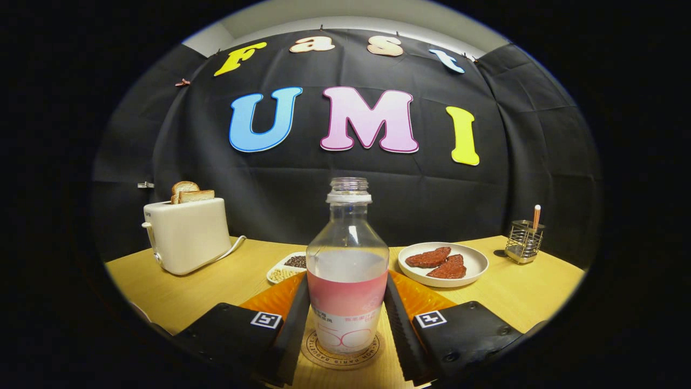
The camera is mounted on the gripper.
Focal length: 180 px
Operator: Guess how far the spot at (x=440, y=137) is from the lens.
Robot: It's 573 mm away.
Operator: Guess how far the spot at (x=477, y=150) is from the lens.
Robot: It's 587 mm away.
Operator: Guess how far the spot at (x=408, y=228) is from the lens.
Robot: It's 595 mm away.
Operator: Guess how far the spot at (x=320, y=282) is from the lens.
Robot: It's 102 mm away.
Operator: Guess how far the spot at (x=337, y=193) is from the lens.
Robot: It's 115 mm away.
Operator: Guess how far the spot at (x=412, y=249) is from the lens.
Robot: It's 369 mm away.
